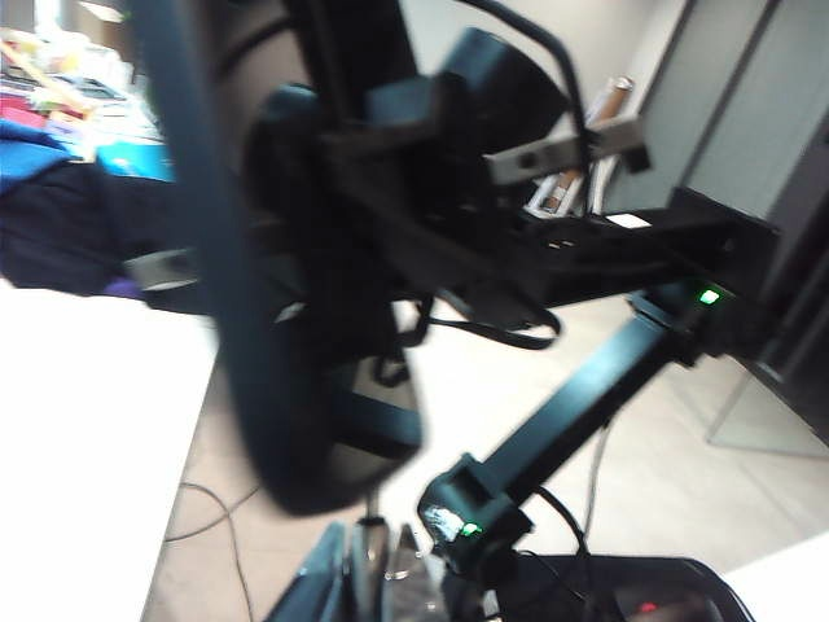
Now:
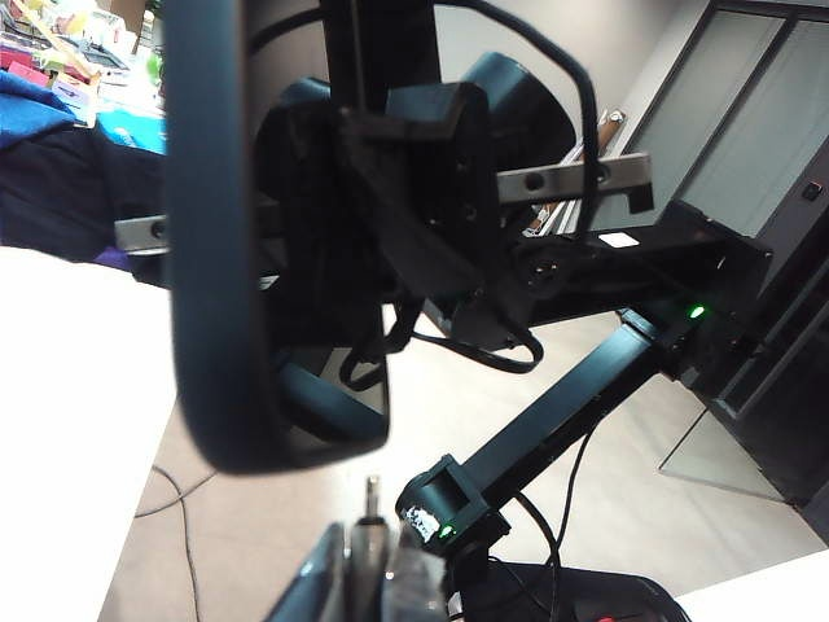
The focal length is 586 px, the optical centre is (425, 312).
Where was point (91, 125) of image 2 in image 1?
[88, 159]
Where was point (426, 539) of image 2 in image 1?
[451, 538]
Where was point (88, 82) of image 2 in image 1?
[83, 117]
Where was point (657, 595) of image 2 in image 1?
[701, 575]
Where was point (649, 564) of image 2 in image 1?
[705, 540]
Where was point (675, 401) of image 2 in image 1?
[716, 369]
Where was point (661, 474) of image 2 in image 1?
[710, 447]
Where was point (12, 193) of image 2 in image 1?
[16, 236]
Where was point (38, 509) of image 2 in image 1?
[59, 546]
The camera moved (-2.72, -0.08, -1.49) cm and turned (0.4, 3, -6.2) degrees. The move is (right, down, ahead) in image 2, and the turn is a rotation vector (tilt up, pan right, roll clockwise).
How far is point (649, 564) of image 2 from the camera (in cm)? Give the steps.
Match in image 1: (705, 540)
Lens distortion: small
With the camera's turn undone = (705, 540) rotated by (-0.4, -3, 6.2) degrees = (643, 566)
Parallax in x = 643 − 649 = -6 px, too small to triangulate
Estimated depth ≈ 217.1 cm
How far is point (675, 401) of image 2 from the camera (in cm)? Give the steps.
Match in image 1: (716, 369)
Lens distortion: small
With the camera's turn undone = (716, 369) rotated by (-0.4, -3, 6.2) degrees = (671, 400)
Parallax in x = 671 − 675 = -4 px, too small to triangulate
Estimated depth ≈ 372.7 cm
